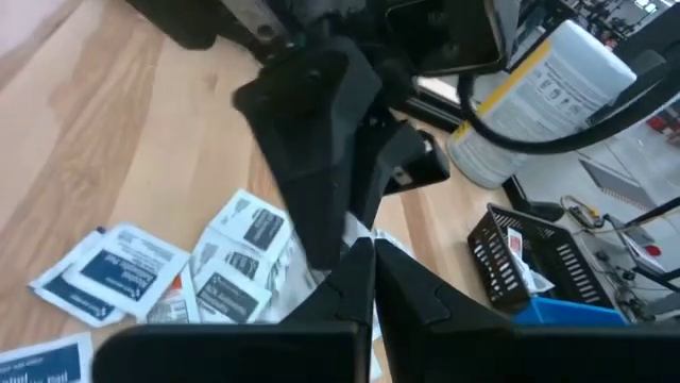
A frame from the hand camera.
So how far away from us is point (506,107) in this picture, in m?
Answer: About 0.450 m
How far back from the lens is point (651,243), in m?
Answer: About 2.934 m
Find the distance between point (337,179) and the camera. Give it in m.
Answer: About 0.123 m
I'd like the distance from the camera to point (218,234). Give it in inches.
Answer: About 10.0 in
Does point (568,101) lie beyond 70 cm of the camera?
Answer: Nope
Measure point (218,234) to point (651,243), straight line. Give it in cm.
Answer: About 387.1 cm
